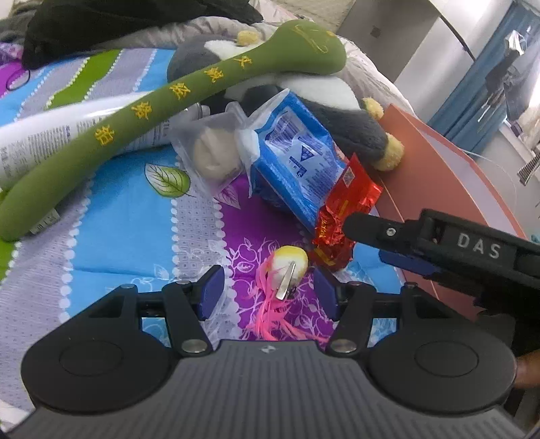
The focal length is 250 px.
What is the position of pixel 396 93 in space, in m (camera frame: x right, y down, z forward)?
(0.550, -0.516, 0.913)

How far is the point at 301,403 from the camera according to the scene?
0.041 metres

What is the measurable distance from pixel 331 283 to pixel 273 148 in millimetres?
123

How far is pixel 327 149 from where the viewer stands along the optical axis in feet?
0.746

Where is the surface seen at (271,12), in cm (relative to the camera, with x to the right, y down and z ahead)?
(0.7, -76.9, 75.1)

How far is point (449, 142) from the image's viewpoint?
1.266 ft

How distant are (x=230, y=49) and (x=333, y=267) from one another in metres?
0.255

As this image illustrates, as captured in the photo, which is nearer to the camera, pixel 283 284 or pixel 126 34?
pixel 283 284

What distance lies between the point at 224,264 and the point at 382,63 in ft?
7.038

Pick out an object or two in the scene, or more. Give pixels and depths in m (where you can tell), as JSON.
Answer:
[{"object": "white tube", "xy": [40, 142]}, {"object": "red packet", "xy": [341, 216]}, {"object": "long green plush stick", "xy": [141, 124], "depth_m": 0.172}]

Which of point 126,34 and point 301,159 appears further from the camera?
point 126,34

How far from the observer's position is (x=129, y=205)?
180 millimetres

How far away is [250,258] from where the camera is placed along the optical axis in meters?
0.198

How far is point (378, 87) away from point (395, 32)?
4.733ft

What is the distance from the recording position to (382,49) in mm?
1622

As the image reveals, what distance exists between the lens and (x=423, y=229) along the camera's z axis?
103 millimetres

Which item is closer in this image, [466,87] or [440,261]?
[440,261]

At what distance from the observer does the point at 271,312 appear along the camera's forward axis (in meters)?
0.170
